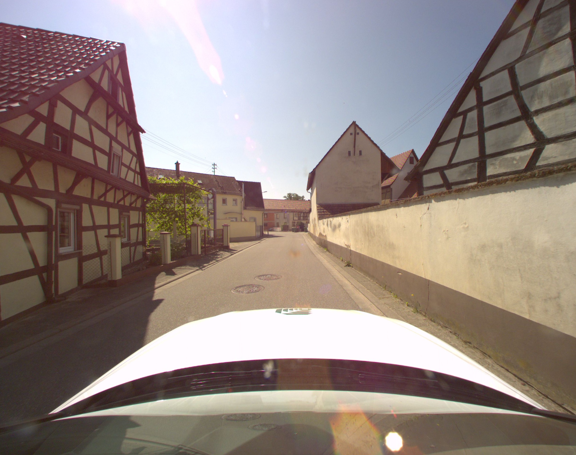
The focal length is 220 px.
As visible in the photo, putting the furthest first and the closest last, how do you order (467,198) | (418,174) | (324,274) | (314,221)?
(314,221) → (418,174) → (324,274) → (467,198)

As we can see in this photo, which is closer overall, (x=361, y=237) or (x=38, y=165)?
(x=38, y=165)

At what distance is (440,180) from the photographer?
8.63 metres

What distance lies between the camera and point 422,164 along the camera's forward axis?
9.18 metres

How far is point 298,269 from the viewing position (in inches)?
304

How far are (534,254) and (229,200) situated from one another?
1192 inches

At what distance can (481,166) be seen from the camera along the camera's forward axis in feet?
24.3

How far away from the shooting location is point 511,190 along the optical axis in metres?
2.06

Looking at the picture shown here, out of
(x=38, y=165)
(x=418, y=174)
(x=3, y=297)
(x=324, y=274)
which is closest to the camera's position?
(x=3, y=297)

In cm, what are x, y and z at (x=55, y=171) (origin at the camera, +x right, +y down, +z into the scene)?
(-501, -120, 482)

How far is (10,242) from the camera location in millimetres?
3816

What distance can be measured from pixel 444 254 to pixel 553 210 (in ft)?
4.46

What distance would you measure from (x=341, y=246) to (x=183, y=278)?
6.00 metres

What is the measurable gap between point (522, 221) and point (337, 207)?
14889mm

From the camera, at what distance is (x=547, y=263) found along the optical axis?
1.79m

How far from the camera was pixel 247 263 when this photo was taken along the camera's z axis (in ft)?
30.9

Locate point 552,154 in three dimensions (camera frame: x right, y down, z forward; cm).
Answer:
(730, -199, 597)

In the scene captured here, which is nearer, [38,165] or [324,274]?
[38,165]

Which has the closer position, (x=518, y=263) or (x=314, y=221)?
(x=518, y=263)

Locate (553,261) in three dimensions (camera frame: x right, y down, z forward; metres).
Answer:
(2.14, 0.27, 1.76)

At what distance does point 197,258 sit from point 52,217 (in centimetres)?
640

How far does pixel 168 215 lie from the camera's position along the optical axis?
48.2 ft

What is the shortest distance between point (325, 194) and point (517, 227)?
50.9 ft
